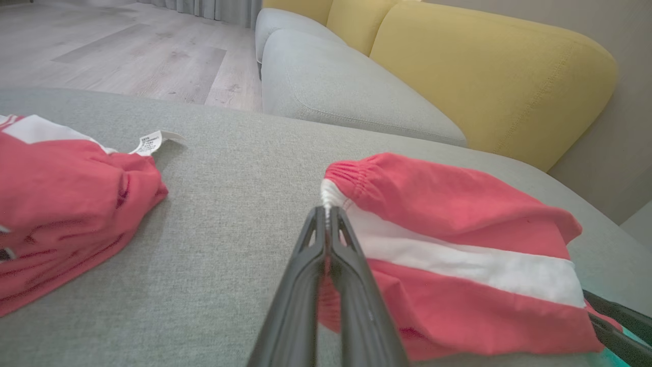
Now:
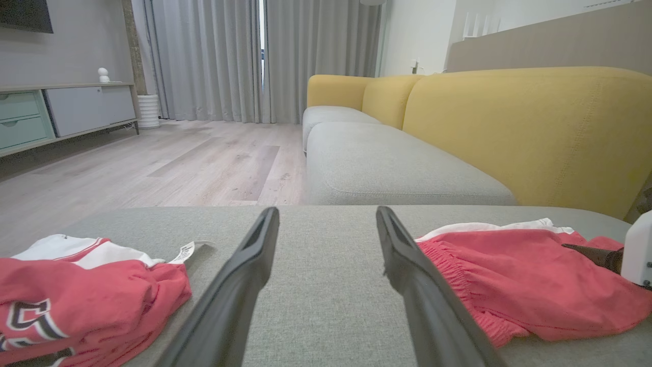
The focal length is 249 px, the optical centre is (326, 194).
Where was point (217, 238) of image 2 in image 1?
[183, 134]
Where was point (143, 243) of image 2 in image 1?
[81, 130]
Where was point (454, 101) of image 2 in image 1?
[431, 36]
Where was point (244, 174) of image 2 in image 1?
[183, 76]
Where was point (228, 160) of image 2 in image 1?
[162, 56]
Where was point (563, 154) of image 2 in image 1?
[519, 109]
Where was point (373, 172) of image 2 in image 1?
[346, 94]
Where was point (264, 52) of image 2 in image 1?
out of view
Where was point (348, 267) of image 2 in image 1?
hidden
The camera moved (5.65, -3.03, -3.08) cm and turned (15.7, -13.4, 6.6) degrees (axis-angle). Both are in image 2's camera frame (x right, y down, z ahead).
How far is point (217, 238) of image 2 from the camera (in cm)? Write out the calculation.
Same point in image 1: (183, 134)
Lens distortion: small
Corrected for the turn = (183, 134) rotated by (-15.7, 13.4, -6.6) degrees = (253, 218)
Disparity in x = 253 - 217 = 36 px
Pixels from centre = 253 - 326 = -73 px
Depth = (focal length · move right - pixels from centre · move ahead) / disparity = (249 · 5.65 - (-73) · (-3.08)) / 36 = (1406.85 - 224.84) / 36 = 1182.01 / 36 = 32.8 cm
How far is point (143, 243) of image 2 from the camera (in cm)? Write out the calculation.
Same point in image 1: (81, 130)
Lens distortion: too large to triangulate
Depth by eye ≈ 31.3 cm
